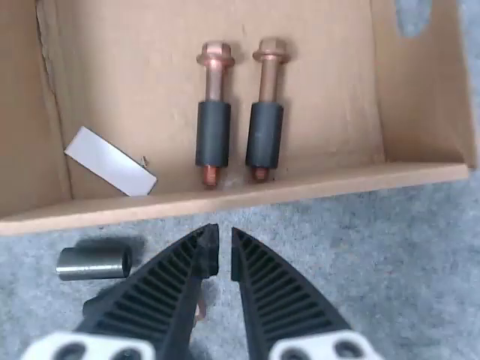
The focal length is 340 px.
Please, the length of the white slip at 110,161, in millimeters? Maybe 51 mm.
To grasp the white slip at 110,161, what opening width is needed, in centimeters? Maybe 1.9 cm.
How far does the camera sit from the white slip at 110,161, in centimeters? It's 19.0 cm away.
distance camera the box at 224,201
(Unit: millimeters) The camera is 129 mm from the box at 224,201.
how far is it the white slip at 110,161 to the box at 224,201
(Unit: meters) Close to 0.093 m.
